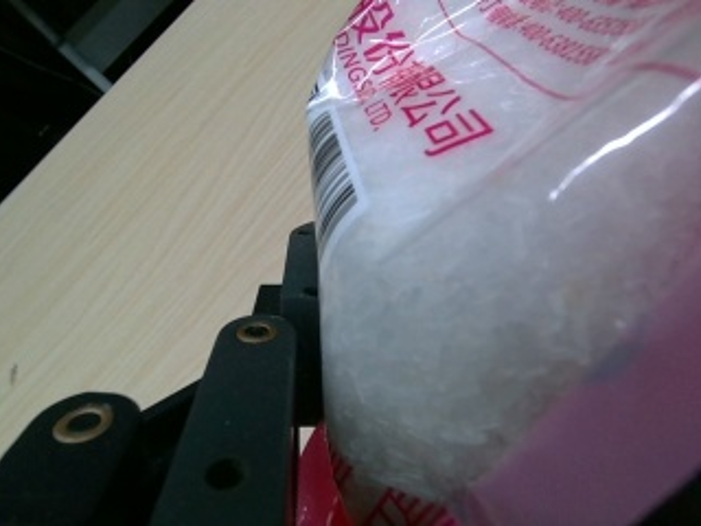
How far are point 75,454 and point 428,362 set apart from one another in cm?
4.5

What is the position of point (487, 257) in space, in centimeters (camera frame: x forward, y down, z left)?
(6.0, -0.1, -1.7)

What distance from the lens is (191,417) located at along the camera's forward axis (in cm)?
6.1

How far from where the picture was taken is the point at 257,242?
26.1 cm

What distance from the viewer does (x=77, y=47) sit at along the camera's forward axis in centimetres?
135.6

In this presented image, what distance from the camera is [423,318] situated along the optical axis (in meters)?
0.064

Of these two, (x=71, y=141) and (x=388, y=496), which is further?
(x=71, y=141)

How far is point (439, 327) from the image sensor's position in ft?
0.204

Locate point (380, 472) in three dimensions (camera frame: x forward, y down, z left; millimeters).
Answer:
(70, 31, -4)

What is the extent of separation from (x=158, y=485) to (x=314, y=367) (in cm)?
3.2

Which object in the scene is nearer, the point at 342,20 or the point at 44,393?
the point at 44,393

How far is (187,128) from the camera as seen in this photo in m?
0.353

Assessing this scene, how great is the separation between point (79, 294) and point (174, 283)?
85 millimetres

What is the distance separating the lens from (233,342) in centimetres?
7.7

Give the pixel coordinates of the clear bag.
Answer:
(531, 220)

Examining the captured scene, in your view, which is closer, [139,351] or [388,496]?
[388,496]

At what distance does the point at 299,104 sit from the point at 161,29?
144.7 cm

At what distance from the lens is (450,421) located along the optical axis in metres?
0.062
